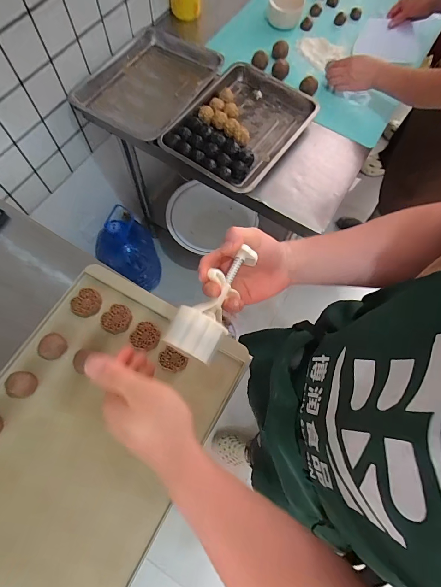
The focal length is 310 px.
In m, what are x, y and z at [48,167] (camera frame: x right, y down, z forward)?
(-0.503, -0.370, 0.907)

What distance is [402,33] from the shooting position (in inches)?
32.73

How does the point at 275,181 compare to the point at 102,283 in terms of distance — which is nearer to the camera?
the point at 102,283

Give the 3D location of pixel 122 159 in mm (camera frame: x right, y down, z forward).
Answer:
(-344, -471, 1090)

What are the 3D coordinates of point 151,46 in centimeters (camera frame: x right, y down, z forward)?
(-19.6, -70.3, 88.2)

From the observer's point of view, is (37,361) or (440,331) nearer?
(440,331)

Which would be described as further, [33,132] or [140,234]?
[140,234]

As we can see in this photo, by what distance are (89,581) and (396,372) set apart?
0.56 m

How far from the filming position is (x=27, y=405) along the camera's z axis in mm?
576

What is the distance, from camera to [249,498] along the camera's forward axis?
278 millimetres

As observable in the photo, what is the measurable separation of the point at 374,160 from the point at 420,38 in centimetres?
72.0

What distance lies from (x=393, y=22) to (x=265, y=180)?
54.7 centimetres

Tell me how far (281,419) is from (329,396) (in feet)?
0.57

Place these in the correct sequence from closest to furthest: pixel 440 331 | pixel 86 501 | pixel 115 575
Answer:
1. pixel 440 331
2. pixel 115 575
3. pixel 86 501

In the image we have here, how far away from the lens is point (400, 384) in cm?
24.2

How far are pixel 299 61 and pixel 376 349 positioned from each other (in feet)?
2.89

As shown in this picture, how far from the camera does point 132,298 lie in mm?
649

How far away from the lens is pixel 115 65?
831 millimetres

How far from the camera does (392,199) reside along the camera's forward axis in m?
1.07

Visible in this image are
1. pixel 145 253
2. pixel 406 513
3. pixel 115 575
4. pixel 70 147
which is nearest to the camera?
pixel 406 513

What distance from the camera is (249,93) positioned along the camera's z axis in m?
0.84

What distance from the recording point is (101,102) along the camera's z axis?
0.81m

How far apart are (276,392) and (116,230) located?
2.747 feet
